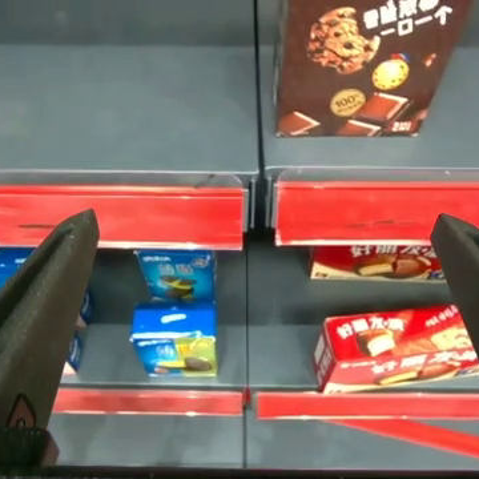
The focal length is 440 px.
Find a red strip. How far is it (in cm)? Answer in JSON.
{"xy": [430, 437], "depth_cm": 72.2}
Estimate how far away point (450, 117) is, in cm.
27.7
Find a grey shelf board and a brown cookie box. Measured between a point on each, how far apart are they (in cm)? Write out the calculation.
Grey shelf board: pixel (294, 301), depth ≈ 63.1 cm
Brown cookie box: pixel (343, 97), depth ≈ 24.4 cm
Offset across the image ≈ 17.1 cm
Depth offset = 63.1 − 24.4 = 38.7 cm
Straight-line distance = √(offset across the image² + depth offset²) = √(17.1² + 38.7²) = 42.3 cm
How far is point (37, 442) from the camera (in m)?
0.063
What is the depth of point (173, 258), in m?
0.551
